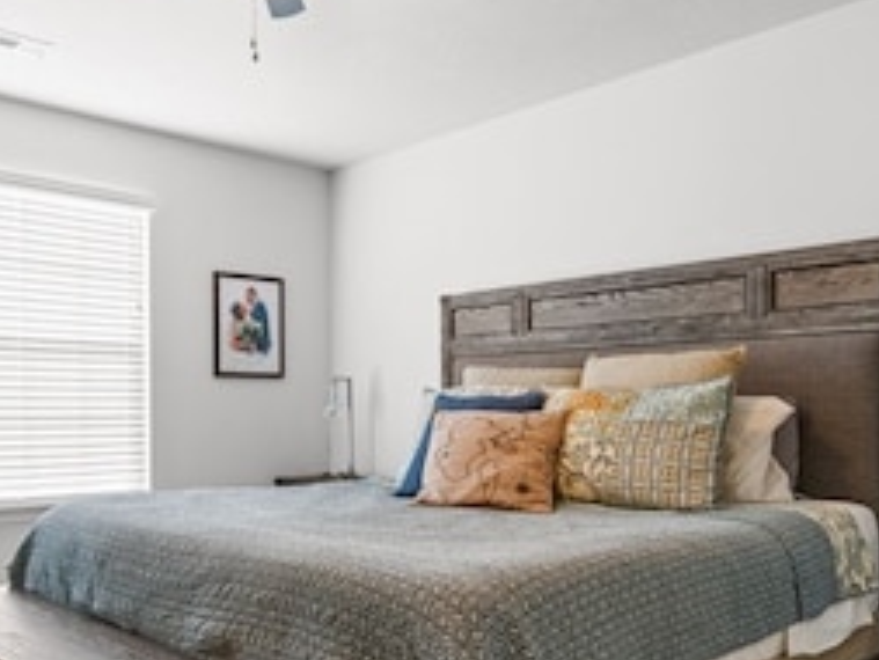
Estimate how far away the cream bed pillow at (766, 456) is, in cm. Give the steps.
Edges: (761, 396), (761, 503)
Real span: about 35.2 cm
Span in pixels = 503 - 396 = 107 px
Focal length: about 940 px
Distance from the camera = focal length * real span / span in pixels = 940 * 35.2 / 107 = 309.2 cm
